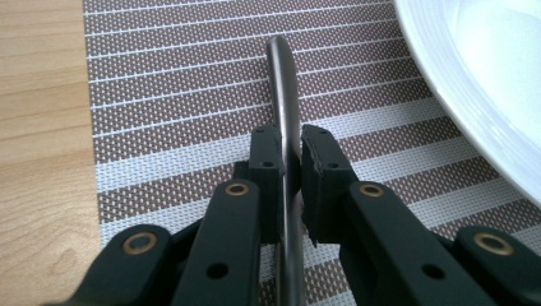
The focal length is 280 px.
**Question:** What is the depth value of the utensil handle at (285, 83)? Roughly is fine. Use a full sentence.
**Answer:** The distance between the lens and the utensil handle at (285, 83) is 10 centimeters.

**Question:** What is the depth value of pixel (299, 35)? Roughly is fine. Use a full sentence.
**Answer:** The distance between the lens and pixel (299, 35) is 14 centimeters.

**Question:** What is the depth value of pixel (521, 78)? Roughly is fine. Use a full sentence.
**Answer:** The distance between the lens and pixel (521, 78) is 14 centimeters.

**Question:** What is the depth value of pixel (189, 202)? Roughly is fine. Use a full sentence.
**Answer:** The distance between the lens and pixel (189, 202) is 10 centimeters.

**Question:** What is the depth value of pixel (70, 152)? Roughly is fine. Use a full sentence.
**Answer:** The distance between the lens and pixel (70, 152) is 11 centimeters.

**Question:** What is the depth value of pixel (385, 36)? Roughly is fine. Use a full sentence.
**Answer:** The distance between the lens and pixel (385, 36) is 15 centimeters.

